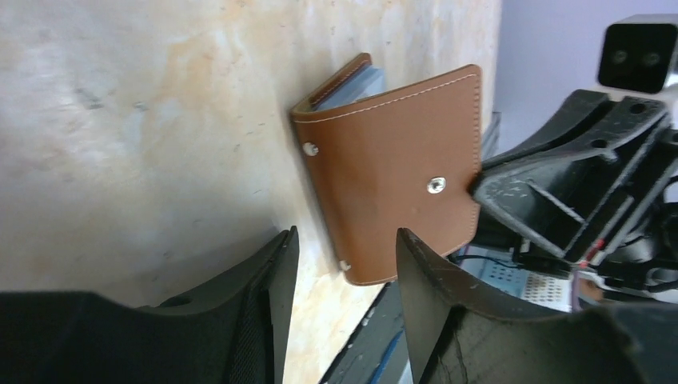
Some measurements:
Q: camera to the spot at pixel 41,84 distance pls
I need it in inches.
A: Estimated at 3in.
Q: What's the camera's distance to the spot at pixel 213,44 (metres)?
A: Looks like 0.11m.
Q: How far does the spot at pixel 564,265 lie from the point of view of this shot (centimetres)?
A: It's 34cm away.
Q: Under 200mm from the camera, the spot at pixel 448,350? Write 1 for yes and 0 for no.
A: 1
